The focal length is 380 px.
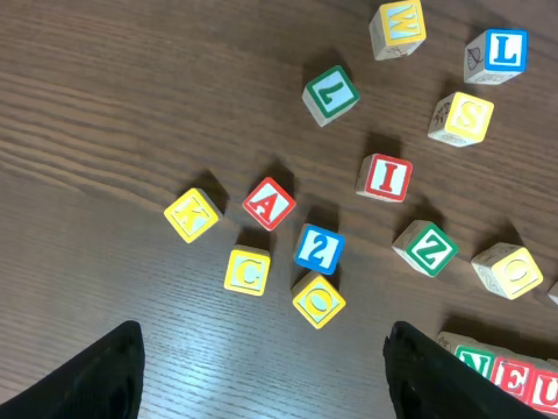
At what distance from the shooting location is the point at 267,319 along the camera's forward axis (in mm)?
308

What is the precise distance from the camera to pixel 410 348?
0.082m

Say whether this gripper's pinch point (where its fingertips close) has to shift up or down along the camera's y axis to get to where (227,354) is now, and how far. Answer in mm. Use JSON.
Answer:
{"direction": "down", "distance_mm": 85}

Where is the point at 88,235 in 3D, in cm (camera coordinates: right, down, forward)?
(-15.6, 2.1, 30.1)

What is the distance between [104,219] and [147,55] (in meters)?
0.137

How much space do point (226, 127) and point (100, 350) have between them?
248 millimetres

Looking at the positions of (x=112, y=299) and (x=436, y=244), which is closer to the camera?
(x=436, y=244)

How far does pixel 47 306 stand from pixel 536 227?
0.406 metres

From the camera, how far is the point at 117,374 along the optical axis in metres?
0.078

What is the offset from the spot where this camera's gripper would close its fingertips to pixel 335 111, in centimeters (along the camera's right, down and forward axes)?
(4.6, -10.5, 18.1)

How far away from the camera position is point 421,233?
28.0 centimetres

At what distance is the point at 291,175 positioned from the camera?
0.306 m

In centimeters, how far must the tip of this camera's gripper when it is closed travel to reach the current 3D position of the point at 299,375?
24.0

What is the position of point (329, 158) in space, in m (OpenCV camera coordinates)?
(0.040, -0.041, 0.307)

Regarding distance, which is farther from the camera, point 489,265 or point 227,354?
point 227,354

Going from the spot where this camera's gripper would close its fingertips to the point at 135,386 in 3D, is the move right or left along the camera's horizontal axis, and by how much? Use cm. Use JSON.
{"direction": "left", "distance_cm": 2.9}

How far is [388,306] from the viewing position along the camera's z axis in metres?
0.312

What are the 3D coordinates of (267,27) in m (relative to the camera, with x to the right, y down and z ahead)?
(-0.009, -0.146, 0.303)

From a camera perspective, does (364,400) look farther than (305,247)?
Yes

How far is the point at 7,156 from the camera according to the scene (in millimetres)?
297

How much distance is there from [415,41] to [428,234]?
0.141 m

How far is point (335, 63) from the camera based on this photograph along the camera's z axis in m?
0.306

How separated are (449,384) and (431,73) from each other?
11.61 inches

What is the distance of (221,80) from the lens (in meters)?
0.303

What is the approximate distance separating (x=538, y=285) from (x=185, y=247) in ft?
0.952
